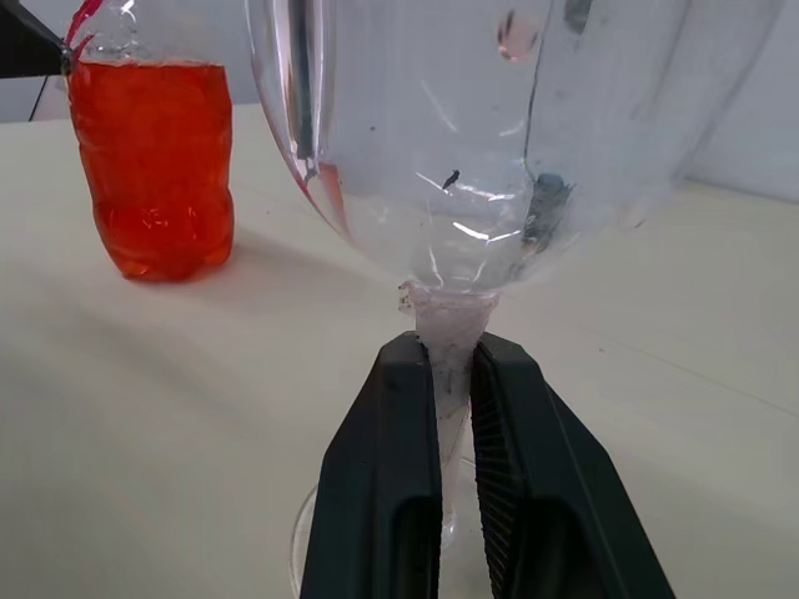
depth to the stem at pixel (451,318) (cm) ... 8
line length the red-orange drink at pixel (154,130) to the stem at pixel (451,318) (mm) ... 190
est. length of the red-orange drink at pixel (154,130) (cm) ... 10
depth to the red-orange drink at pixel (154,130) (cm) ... 21
